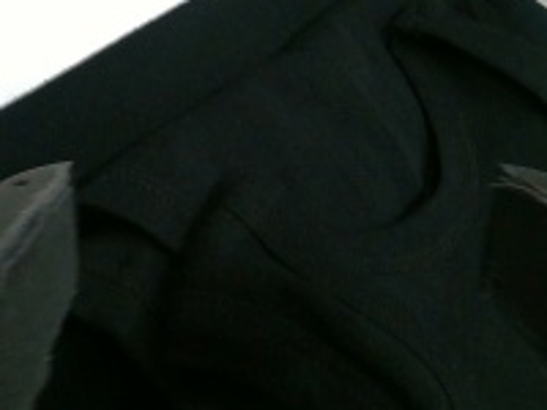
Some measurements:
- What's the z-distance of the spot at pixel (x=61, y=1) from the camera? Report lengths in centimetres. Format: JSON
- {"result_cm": 19.8}
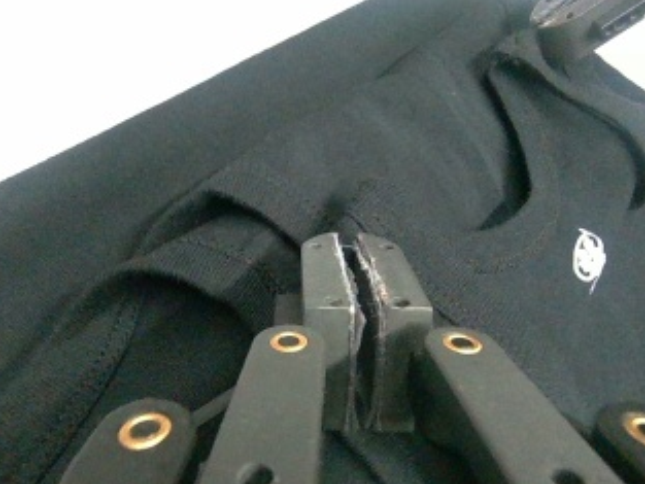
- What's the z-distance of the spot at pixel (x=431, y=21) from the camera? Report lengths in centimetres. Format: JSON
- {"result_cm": 23.0}
